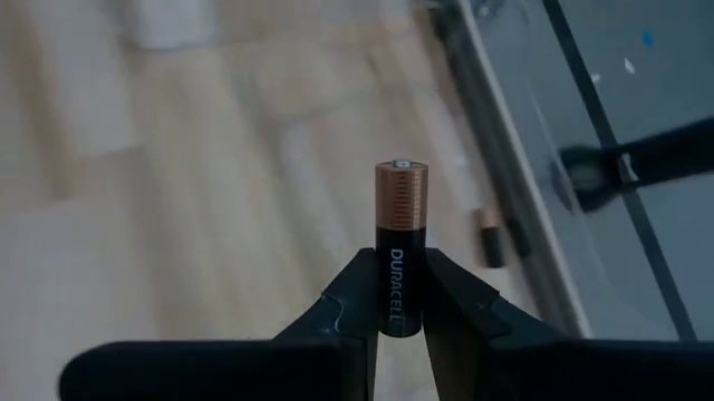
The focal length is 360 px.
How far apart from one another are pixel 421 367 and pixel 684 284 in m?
1.543

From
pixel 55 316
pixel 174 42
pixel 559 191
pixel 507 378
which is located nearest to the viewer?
pixel 507 378

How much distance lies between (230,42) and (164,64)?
0.051 m

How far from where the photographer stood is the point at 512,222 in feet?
0.970

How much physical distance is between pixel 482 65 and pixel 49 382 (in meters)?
0.384

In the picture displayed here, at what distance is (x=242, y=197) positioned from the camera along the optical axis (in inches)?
10.47

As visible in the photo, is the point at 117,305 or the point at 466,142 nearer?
the point at 117,305

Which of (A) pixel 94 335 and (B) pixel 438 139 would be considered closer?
(A) pixel 94 335

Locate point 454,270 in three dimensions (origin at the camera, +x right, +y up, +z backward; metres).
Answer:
(0.023, -0.016, -0.088)

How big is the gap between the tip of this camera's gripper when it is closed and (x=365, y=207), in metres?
0.174

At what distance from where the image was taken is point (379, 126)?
0.293 m

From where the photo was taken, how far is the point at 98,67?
10.24 inches

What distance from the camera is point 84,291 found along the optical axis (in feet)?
0.783

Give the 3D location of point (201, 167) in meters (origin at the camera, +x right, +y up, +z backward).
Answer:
(-0.116, 0.026, -0.264)

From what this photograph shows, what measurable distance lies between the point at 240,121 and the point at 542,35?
1.199m

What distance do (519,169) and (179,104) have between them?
26.8cm

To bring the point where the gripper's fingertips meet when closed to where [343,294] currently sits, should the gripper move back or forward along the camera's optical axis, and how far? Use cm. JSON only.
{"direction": "back", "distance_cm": 3.5}

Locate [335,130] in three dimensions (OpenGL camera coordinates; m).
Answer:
(-0.019, 0.057, -0.286)

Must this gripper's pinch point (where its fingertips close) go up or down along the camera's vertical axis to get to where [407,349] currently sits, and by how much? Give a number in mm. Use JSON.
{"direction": "down", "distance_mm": 92}

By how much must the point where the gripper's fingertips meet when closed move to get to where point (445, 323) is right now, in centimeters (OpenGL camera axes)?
(0.7, -0.7, 3.4)

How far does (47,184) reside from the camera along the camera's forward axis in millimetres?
244

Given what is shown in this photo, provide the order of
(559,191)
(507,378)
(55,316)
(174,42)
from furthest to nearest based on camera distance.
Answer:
(559,191) > (174,42) > (55,316) > (507,378)

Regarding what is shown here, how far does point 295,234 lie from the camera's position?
0.269 meters

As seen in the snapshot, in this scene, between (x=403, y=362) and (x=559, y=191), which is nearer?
(x=403, y=362)

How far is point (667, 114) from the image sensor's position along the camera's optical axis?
1.396 m

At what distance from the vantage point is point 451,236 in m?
0.291
